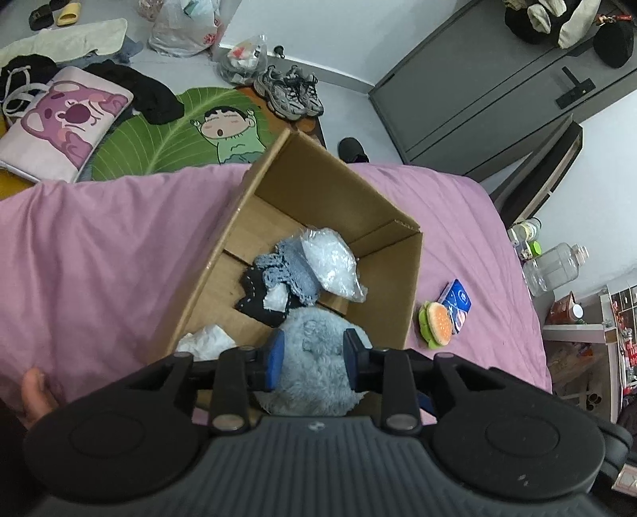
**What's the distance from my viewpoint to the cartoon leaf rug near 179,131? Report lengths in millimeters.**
744 millimeters from the camera.

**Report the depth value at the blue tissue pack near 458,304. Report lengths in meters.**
About 0.372 meters from the camera.

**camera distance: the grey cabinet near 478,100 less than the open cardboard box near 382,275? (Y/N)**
N

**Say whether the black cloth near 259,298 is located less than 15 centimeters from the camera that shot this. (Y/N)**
N

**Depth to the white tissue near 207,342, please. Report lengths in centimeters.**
Roughly 17.7 centimeters from the viewpoint.

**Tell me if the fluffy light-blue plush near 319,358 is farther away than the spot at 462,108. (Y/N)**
N

